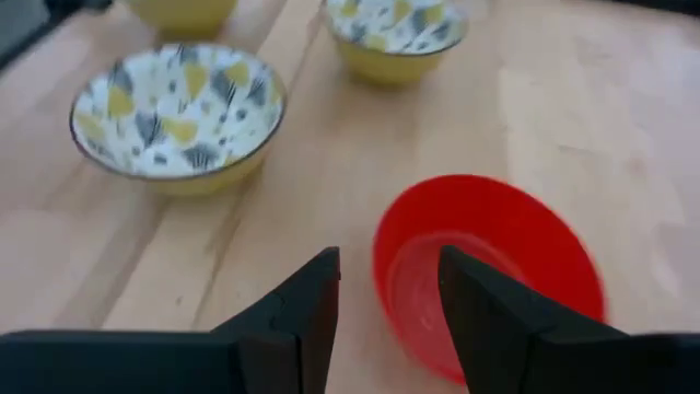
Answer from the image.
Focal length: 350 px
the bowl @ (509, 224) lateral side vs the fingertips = right
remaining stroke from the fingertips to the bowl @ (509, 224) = 10.2 cm
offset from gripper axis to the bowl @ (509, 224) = right 8.7 cm and down 3.5 cm
